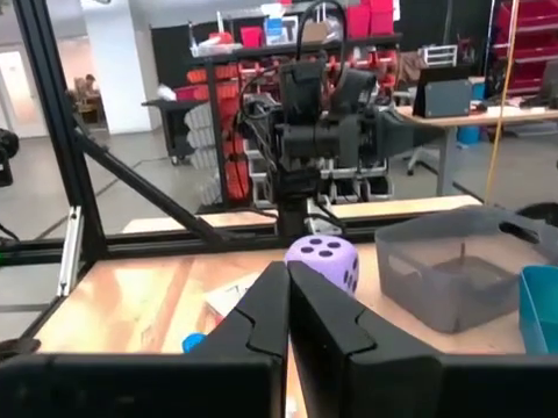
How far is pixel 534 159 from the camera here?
3.582 m

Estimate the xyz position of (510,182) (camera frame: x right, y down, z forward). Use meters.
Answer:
(1.804, -0.203, 3.094)

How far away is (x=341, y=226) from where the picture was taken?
0.674 m

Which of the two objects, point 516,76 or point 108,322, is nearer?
point 108,322

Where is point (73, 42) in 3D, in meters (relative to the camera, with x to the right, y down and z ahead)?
(-2.579, -2.096, 4.510)

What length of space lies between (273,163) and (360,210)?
0.880 feet

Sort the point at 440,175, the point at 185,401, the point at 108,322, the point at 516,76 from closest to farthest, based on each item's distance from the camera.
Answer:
the point at 185,401 → the point at 108,322 → the point at 440,175 → the point at 516,76

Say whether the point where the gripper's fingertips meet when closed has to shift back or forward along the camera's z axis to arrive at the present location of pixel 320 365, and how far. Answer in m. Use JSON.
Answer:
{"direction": "back", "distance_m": 0.037}

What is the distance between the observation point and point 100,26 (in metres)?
4.457

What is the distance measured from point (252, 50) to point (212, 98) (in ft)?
1.391

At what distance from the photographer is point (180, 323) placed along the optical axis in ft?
1.587

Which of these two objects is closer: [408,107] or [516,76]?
[408,107]

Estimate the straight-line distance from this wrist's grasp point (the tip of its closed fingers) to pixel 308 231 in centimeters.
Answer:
56.2

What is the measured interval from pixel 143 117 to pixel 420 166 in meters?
3.440

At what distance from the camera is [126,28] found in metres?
4.483

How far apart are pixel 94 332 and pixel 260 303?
0.483 metres

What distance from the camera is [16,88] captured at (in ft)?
13.549

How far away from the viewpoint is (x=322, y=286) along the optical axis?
3.41 inches

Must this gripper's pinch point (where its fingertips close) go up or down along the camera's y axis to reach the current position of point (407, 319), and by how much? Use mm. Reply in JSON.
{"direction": "down", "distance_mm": 116}

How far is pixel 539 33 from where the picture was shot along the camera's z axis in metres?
3.721

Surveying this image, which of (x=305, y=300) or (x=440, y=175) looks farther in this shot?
(x=440, y=175)

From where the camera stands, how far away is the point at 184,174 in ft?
11.609

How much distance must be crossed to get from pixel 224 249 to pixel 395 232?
0.288 metres

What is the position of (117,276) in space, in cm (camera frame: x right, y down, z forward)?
(-26.7, 11.3, 60.2)

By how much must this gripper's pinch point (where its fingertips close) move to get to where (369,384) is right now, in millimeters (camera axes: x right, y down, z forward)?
(11, 5, -58)

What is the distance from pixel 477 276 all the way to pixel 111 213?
9.574 feet

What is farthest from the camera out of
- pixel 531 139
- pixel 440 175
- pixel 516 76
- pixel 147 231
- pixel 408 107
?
pixel 531 139
